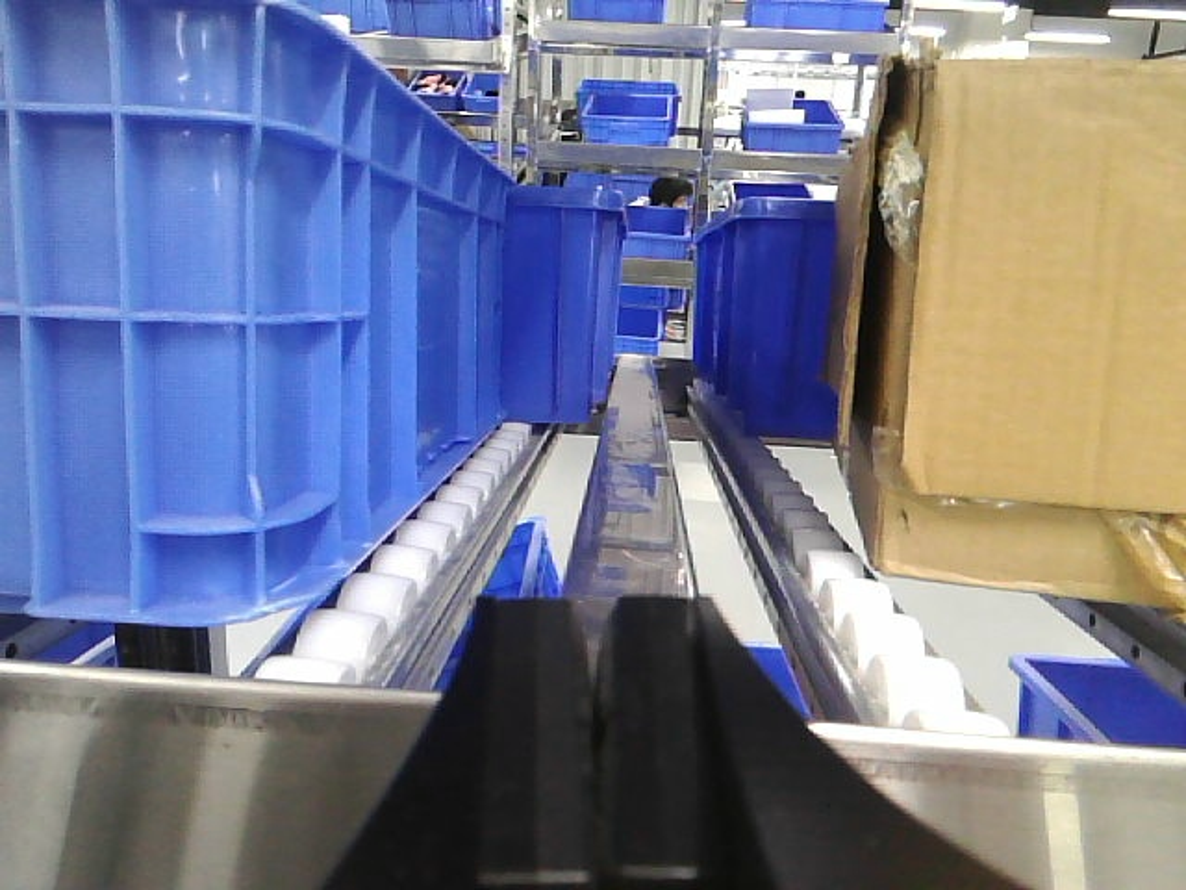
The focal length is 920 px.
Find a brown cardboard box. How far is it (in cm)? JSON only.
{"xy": [1007, 369], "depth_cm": 34.4}
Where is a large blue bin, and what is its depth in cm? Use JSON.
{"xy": [764, 258], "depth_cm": 67.0}
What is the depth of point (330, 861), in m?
0.211
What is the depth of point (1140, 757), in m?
0.191
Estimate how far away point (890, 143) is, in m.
0.362
